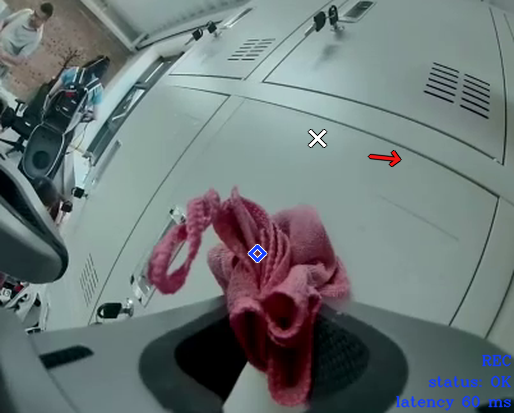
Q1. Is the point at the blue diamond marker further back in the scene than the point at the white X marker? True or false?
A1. false

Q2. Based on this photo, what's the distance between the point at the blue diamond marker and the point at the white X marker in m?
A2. About 0.113m.

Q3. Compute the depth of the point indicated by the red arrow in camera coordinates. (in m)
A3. Looks like 0.119m.

